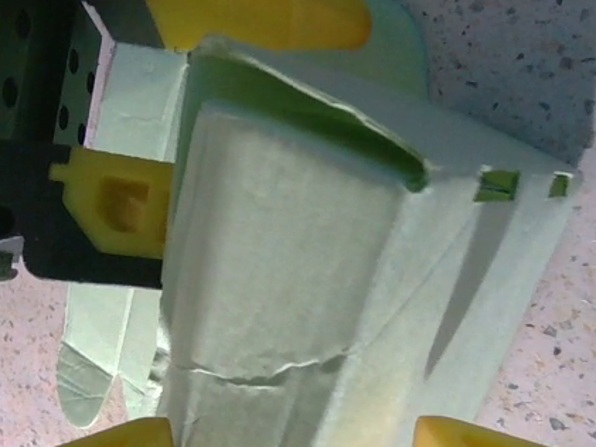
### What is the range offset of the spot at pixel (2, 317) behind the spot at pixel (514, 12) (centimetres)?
14.3 centimetres

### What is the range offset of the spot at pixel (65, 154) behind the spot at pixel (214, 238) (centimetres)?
2.6 centimetres

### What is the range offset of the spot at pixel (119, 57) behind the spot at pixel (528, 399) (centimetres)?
6.3 centimetres

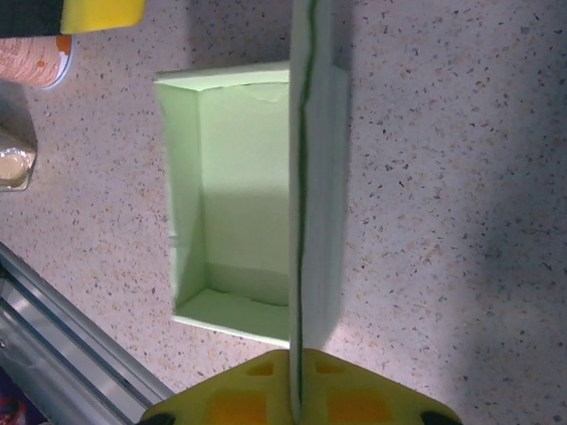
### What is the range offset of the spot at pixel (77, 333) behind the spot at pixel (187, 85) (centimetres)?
12.1 centimetres

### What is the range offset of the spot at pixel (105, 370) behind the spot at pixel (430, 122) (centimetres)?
12.0 centimetres

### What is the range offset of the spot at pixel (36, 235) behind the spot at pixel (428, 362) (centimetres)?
14.0 centimetres

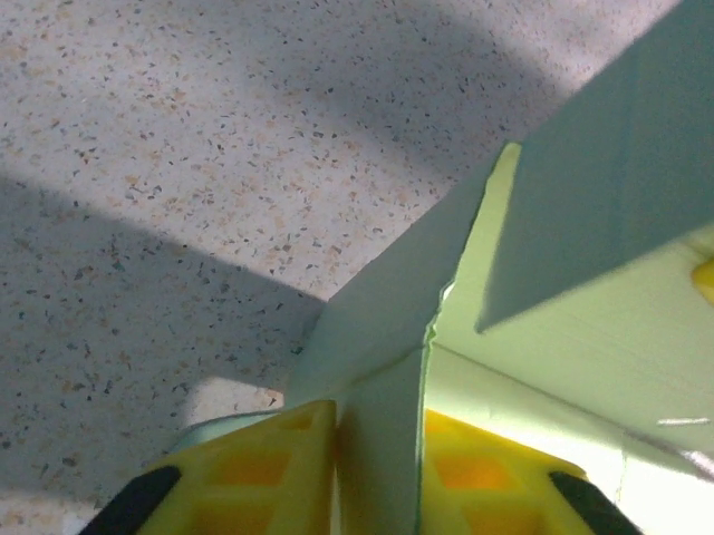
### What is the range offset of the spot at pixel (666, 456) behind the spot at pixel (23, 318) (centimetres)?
7.1 centimetres

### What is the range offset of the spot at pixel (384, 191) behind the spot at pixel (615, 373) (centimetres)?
3.9 centimetres

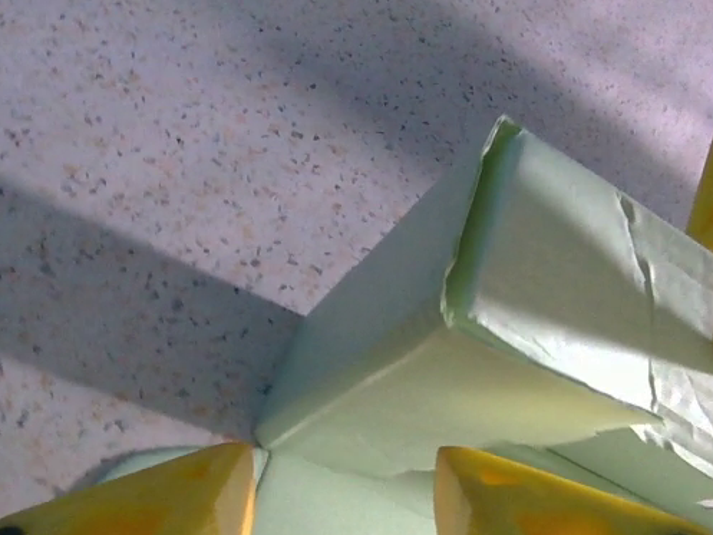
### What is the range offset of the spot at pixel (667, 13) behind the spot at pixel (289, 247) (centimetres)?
23.9 centimetres

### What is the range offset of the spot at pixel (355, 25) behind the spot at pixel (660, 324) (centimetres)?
16.0 centimetres

